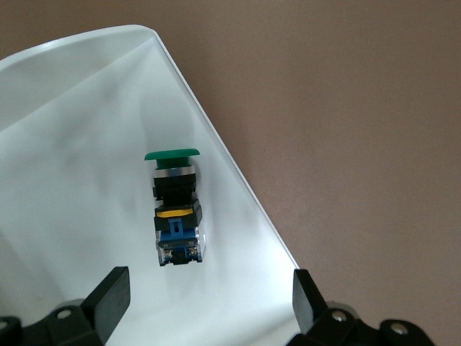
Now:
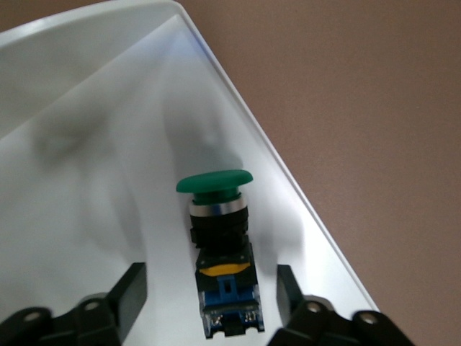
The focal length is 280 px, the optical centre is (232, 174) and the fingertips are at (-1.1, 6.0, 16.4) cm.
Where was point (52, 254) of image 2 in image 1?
[45, 211]
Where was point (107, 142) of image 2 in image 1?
[93, 130]
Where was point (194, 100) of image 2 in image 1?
[162, 99]
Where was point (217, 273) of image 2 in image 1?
[168, 215]
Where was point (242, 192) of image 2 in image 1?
[192, 163]
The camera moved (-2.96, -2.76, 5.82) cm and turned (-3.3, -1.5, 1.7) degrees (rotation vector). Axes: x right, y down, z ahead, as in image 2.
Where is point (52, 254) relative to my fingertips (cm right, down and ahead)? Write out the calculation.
Match in image 1: (45, 211)
Lens distortion: small
Corrected for the turn = (45, 211) rotated by (3.3, 1.5, -1.7) degrees = (57, 200)
Parallax in y = 200 − 254 = -54 px
Pixels from centre = 200 − 174 = 26 px
Depth = (focal length × move down − pixels from centre × move ahead) ÷ parallax = (280 × (-2.76) − 26 × 5.82) ÷ (-54) = (-772.8 − 151.32) ÷ (-54) = -924.12 ÷ (-54) = 17.1 cm
Right of the camera ≈ -11.2 cm
Down from the camera ≈ 5.0 cm
Offset = (right, down, depth) − fingertips = (-11.2, 5.0, 17.1) − (-1.1, 6.0, 16.4) = (-10.1, -1.0, 0.7) cm
Between the fingers? no
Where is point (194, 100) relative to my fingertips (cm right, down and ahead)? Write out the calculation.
Match in image 1: (162, 99)
Lens distortion: small
Corrected for the turn = (162, 99) rotated by (3.3, 1.5, -1.7) degrees = (166, 84)
Parallax in x = 166 − 194 = -28 px
Pixels from centre = 166 − 232 = -66 px
Depth = (focal length × move right − pixels from centre × move ahead) ÷ parallax = (280 × (-2.96) − (-66) × 5.82) ÷ (-28) = (-828.8 − (-384.12)) ÷ (-28) = -444.68 ÷ (-28) = 15.9 cm
Right of the camera = (x − centre x) × depth ÷ focal length = (194 − 232) × 15.9 ÷ 280 = -2.2 cm
Down from the camera = (y − centre y) × depth ÷ focal length = (100 − 174) × 15.9 ÷ 280 = -4.2 cm
Offset = (right, down, depth) − fingertips = (-2.2, -4.2, 15.9) − (-1.1, 6.0, 16.4) = (-1.1, -10.2, -0.5) cm
Between the fingers? no
